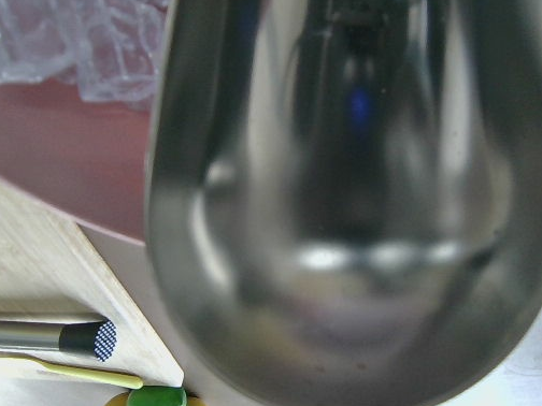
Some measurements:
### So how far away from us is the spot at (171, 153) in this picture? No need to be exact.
The depth is 4 in.

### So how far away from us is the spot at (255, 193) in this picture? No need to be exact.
The depth is 4 in.

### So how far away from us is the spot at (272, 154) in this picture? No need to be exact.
The depth is 4 in.

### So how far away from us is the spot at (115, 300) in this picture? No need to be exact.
The depth is 15 in.

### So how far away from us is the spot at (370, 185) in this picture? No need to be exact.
The depth is 4 in.

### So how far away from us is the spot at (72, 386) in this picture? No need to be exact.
The depth is 24 in.

